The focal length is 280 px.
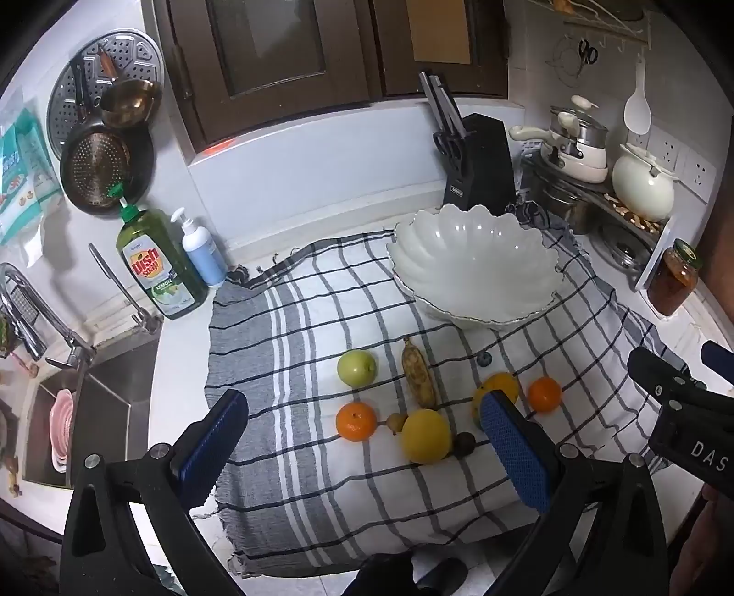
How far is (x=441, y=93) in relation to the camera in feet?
1.123

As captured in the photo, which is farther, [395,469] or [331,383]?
[331,383]

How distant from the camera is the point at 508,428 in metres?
0.082

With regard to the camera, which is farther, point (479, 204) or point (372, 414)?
point (479, 204)

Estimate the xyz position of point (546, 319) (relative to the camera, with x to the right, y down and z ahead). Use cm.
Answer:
(29.2, 1.2, 38.3)

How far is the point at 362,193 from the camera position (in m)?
0.574

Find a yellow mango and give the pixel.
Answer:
[498,383]

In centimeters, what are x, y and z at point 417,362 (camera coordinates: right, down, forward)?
(6.7, 6.3, 34.5)

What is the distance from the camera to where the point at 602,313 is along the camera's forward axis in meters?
0.363

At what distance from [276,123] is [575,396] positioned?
2.247 feet

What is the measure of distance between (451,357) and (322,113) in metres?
0.495

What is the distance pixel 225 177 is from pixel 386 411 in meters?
0.492

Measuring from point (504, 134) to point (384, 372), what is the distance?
49.5 centimetres

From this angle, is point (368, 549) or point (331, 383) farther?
point (331, 383)

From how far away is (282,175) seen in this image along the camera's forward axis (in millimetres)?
488

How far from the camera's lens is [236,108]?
39.6cm

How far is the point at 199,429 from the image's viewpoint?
7.2cm

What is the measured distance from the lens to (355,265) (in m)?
0.521
